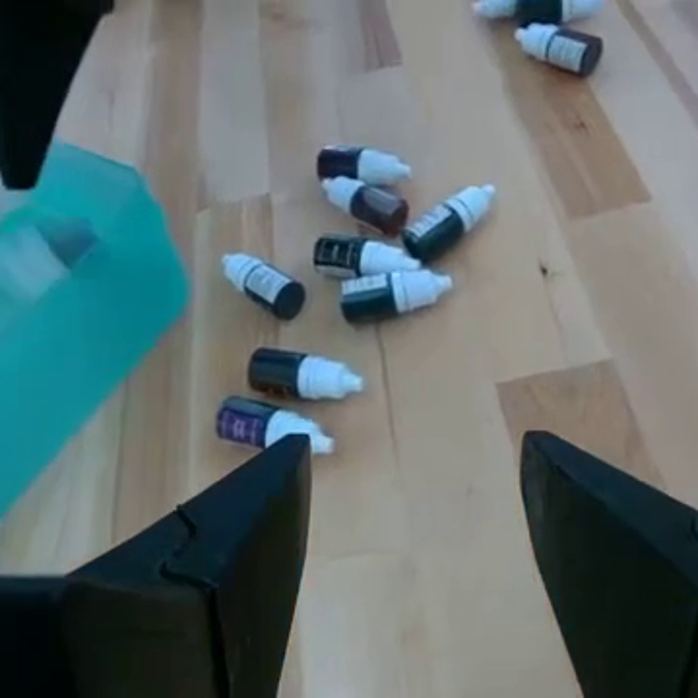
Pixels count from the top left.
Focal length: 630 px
From the camera's view, does putting your hand on the left side of the narrow white cap at (382, 167) and pushing move the narrow white cap at (382, 167) toward the small bottle at (253, 274)?
[A] yes [B] no
Answer: [B]
With x increasing to the right across the image, is the x-coordinate of the narrow white cap at (382, 167) greater than that of the small bottle at (253, 274)?
[A] no [B] yes
Answer: [B]
